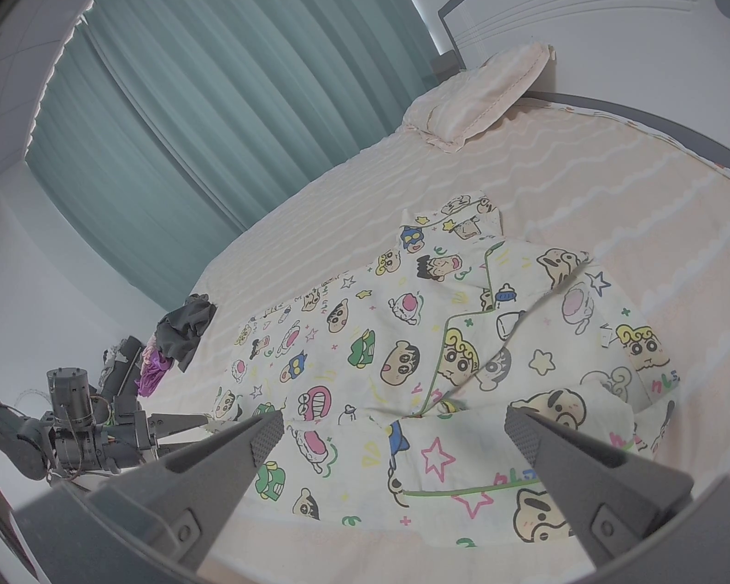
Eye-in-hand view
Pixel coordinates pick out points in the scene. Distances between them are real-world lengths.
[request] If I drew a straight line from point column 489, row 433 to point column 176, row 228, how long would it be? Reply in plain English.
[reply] Straight-line distance, point column 489, row 433 to point column 176, row 228: 2.246 meters.
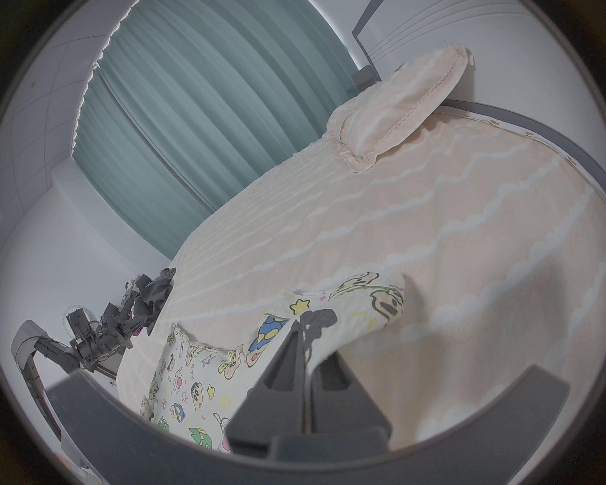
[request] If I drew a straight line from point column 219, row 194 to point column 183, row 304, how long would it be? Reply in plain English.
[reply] Straight-line distance, point column 219, row 194 to point column 183, row 304: 1.302 meters.
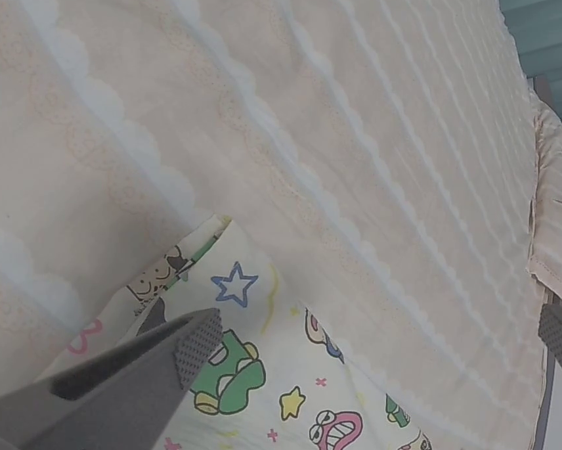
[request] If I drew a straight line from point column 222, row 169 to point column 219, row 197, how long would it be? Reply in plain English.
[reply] Straight-line distance, point column 222, row 169 to point column 219, row 197: 0.016 meters.
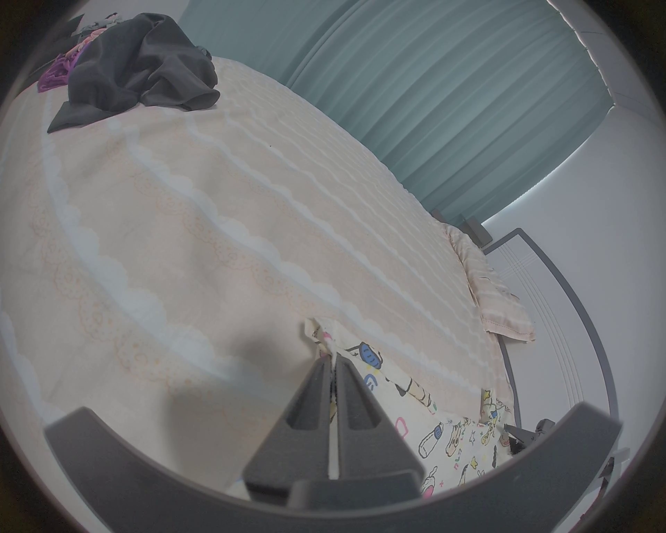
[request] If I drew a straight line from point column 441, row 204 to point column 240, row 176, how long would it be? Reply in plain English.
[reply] Straight-line distance, point column 441, row 204 to point column 240, row 176: 1.454 meters.
